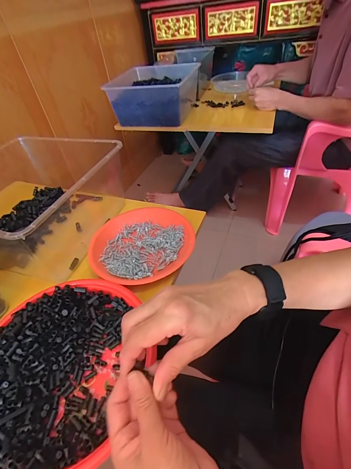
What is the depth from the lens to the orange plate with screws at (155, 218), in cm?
47.5
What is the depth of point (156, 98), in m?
0.896
